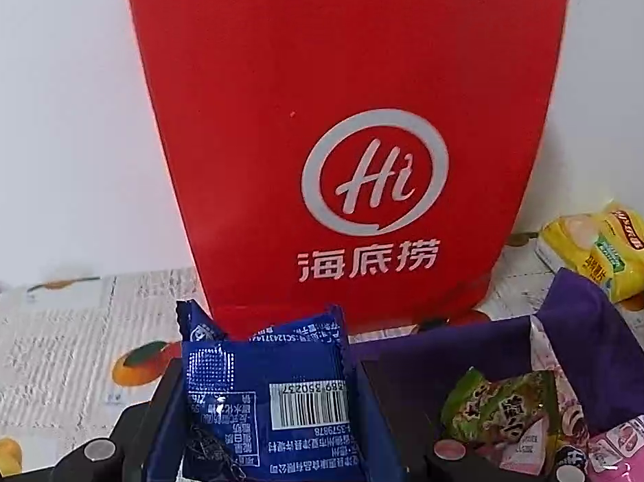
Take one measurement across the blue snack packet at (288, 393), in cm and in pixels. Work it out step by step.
True size ≈ 4.2 cm
Endpoints: (186, 393), (349, 393)
Size in pixels = 349 - 186 = 163 px
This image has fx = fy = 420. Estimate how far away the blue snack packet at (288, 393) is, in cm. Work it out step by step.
Distance = focal length × true size / size in pixels = 420 × 4.2 / 163 = 10.8 cm
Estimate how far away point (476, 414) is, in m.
0.23
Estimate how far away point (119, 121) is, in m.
0.32
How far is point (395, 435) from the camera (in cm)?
8.3
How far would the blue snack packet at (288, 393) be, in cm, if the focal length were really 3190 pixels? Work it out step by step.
Distance = focal length × true size / size in pixels = 3190 × 4.2 / 163 = 82.2 cm
